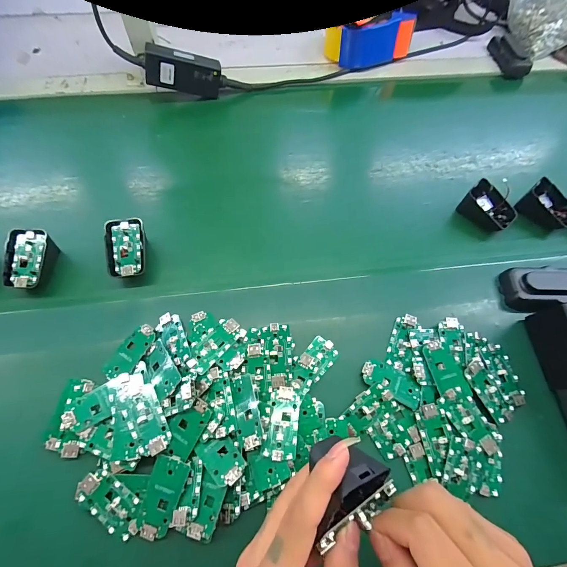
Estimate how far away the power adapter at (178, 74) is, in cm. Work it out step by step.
Edge pixels: (144, 62), (220, 81)
Actual span ≈ 12.5 cm
Span in pixels = sqrt((220 - 144)^2 + (81 - 62)^2) = 78 px
Focal length ≈ 320 px
Depth = focal length * actual span / span in pixels = 320 * 12.5 / 78 = 51.3 cm
